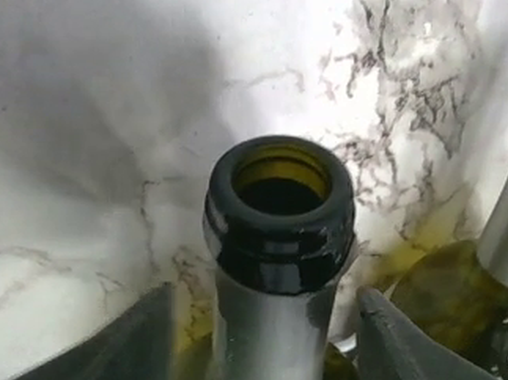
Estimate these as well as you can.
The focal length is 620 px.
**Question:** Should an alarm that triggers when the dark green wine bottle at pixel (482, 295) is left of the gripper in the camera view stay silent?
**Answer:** Yes.

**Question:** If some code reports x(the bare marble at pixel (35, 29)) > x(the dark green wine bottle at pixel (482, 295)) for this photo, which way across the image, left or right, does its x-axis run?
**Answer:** Left.

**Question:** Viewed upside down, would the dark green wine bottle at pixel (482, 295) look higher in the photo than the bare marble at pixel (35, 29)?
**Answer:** Yes.

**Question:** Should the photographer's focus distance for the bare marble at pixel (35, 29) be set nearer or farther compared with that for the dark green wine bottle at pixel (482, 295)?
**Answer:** Nearer.

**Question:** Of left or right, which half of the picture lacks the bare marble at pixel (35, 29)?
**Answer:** Right.

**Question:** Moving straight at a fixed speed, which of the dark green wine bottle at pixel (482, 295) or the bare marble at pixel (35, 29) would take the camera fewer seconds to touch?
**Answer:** The bare marble.

